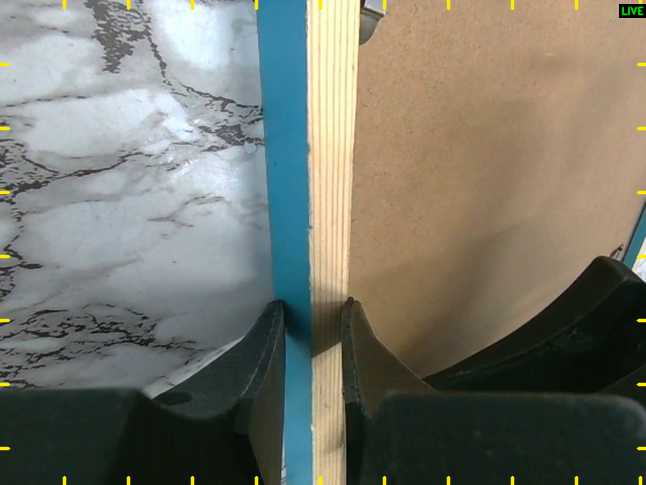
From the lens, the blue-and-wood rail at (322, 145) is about 11 cm away.
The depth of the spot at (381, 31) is 12 cm.
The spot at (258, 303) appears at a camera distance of 15 cm.
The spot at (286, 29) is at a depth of 10 cm.
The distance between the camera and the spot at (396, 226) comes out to 16 cm.
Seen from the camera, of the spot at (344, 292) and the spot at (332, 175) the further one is the spot at (344, 292).
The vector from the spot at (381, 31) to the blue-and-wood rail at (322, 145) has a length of 4 cm.
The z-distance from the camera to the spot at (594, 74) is 21 cm.
